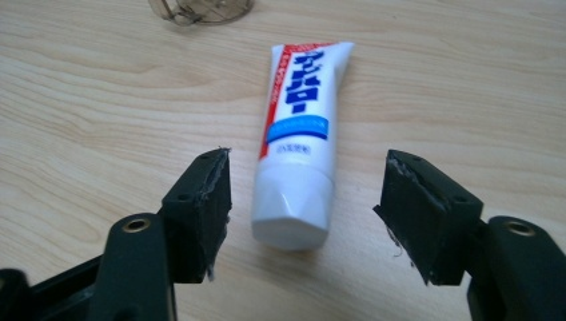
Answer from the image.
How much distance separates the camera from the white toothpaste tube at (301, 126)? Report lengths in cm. 14.1
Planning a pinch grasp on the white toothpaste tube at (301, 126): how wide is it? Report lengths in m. 0.037
